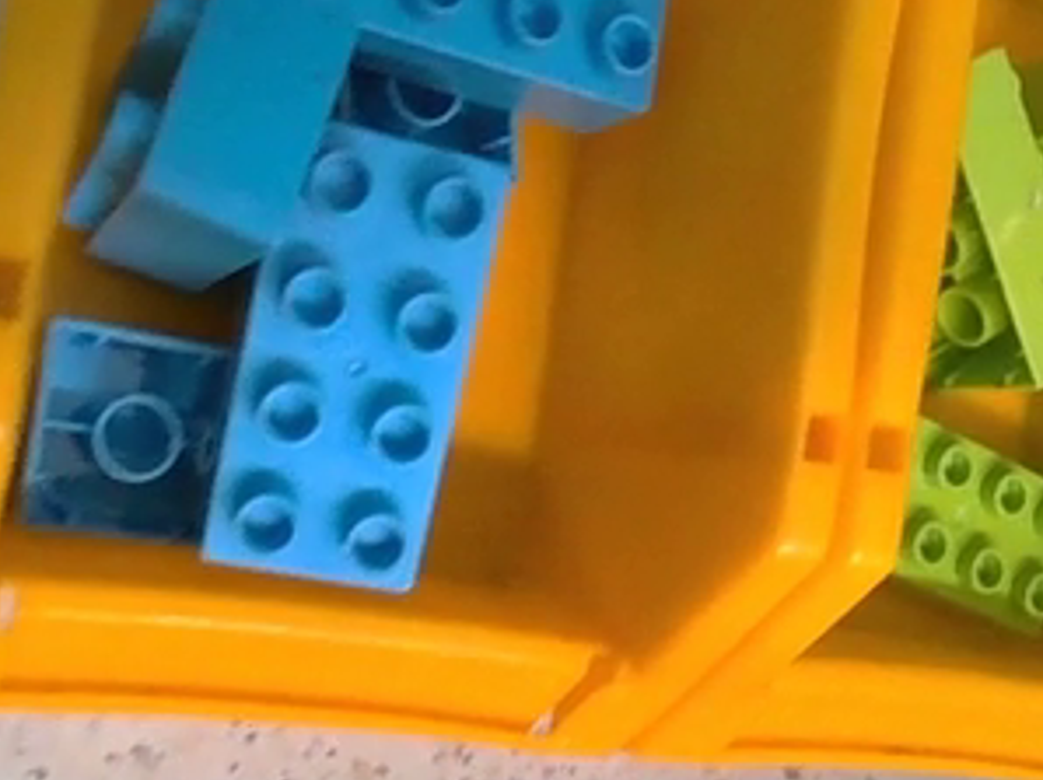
Which side of the lime green brick at pixel (988, 533), left or right as the camera sees it, would you poke so that it slides farther from the blue brick at pixel (376, 278)?
[A] right
[B] left
[B] left
Which half of the picture (right or left) would you mask so that the lime green brick at pixel (988, 533) stays visible?
[A] right
[B] left
[B] left
A robot reported the blue brick at pixel (376, 278) as the more distant object compared with the lime green brick at pixel (988, 533). Was that report accurate?
[A] no
[B] yes
[A] no
